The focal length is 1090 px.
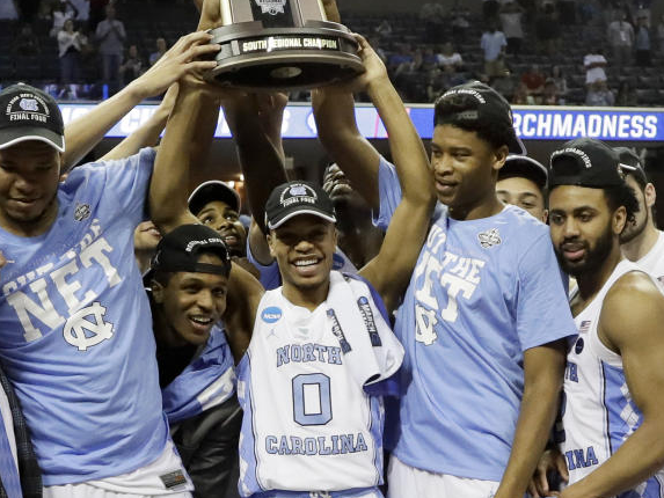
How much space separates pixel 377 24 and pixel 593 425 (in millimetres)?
18272

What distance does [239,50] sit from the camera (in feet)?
10.5

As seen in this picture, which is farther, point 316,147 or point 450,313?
point 316,147

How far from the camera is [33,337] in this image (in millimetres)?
3129

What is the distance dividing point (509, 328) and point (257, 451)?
2.71 feet

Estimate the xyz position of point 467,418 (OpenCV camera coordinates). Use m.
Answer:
(0.40, 0.50, 3.20)

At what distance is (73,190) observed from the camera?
10.9 feet

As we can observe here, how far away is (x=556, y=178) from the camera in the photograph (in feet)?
10.8

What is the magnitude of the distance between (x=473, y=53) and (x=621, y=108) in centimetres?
339

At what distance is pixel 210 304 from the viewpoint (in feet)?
11.2

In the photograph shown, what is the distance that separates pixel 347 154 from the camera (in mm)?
3682

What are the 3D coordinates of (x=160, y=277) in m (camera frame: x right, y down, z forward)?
(-0.55, 0.09, 3.48)

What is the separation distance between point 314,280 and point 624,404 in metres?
0.98

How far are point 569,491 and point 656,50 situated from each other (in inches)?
746

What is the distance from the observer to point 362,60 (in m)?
3.43

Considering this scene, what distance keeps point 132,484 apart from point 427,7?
18.9 metres

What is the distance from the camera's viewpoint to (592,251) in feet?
10.6

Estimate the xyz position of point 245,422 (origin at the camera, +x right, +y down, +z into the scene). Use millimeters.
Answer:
(-259, 517, 3274)

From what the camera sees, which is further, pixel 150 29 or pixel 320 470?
pixel 150 29

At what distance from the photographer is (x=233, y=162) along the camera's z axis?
61.8ft

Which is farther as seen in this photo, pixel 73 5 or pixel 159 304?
pixel 73 5
